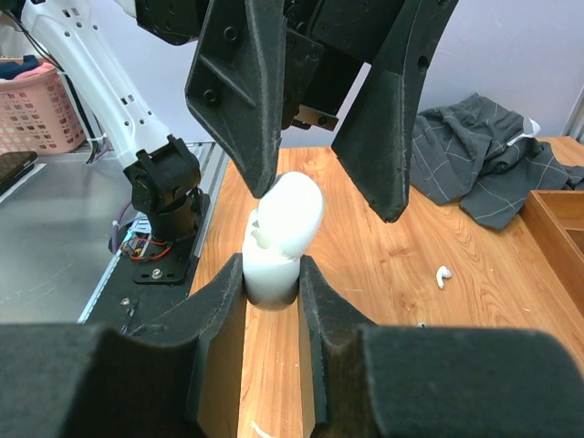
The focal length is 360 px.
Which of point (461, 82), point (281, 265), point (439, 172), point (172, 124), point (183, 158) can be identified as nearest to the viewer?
point (281, 265)

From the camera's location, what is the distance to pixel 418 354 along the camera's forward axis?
0.106 ft

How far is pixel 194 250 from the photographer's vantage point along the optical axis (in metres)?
0.521

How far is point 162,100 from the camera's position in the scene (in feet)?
2.410

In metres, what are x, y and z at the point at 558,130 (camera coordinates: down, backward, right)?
(-0.185, -0.752, 0.577)

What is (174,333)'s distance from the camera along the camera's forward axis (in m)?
0.070

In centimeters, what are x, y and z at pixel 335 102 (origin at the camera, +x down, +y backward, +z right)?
(-6.6, -20.6, 2.7)

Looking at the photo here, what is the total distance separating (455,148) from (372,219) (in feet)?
0.672

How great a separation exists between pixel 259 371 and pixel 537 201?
0.440 meters

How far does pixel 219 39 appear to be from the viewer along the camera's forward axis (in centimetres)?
15.8

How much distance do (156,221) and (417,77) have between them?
410mm

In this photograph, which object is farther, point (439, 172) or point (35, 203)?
point (35, 203)

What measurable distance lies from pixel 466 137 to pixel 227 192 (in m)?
0.423

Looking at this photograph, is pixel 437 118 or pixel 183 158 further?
pixel 437 118

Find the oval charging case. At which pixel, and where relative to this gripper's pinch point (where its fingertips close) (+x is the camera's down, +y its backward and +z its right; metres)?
(278, 242), offset (-0.011, 0.033, 0.003)

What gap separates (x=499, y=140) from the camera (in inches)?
23.03

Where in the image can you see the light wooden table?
[411,319]

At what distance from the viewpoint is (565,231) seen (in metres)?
0.440

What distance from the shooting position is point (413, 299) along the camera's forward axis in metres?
0.433
